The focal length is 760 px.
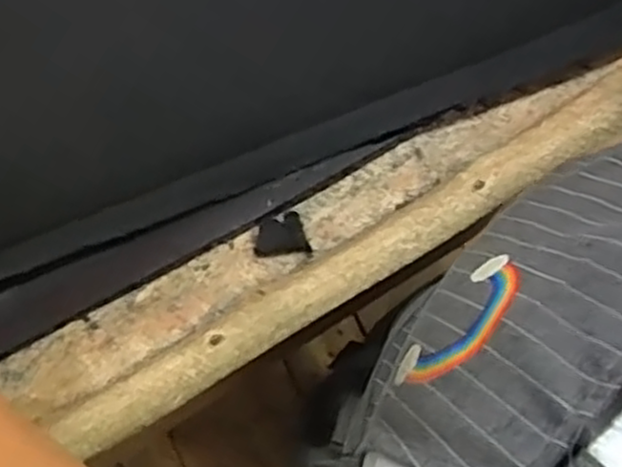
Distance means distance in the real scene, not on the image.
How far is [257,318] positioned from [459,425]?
9.18 inches

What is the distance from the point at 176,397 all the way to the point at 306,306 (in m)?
0.097

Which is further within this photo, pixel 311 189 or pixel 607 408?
pixel 311 189

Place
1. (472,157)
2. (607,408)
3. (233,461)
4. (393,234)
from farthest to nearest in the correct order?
(233,461), (472,157), (393,234), (607,408)

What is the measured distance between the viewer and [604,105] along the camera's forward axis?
1.744 ft

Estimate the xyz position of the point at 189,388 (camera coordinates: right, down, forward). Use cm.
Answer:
(-7.3, 9.3, 45.6)

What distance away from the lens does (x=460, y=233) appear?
0.498 m

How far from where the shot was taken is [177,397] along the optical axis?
455mm

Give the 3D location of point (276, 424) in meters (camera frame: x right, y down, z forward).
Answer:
(-0.064, 0.349, 1.391)

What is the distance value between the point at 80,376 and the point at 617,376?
0.362m

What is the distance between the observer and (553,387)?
239 millimetres

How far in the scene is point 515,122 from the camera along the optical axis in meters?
0.565

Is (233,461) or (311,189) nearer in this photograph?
(311,189)

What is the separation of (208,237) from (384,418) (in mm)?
257

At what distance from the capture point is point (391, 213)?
1.763 feet

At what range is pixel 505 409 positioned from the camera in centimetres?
24.5

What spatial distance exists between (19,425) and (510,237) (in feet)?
0.879

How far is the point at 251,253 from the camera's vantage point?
52.3 centimetres

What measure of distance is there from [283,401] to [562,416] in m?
1.215

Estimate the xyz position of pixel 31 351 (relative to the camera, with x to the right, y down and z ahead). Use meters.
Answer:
(-0.184, 0.078, 0.496)

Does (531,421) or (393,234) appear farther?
(393,234)

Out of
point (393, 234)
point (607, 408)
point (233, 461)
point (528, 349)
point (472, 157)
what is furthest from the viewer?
point (233, 461)

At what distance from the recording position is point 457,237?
49.7 centimetres
